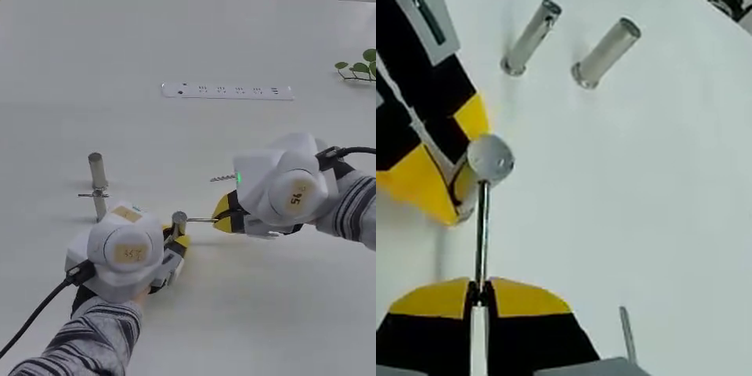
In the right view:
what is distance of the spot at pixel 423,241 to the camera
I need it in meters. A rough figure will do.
0.16 m
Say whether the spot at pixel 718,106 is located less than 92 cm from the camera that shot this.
yes
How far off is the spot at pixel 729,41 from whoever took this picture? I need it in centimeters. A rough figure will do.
55 cm
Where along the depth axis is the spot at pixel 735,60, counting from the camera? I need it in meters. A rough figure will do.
0.52 m
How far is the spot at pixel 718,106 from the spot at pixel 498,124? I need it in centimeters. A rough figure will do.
32 cm
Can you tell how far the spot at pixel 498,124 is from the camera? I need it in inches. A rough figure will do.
8 in
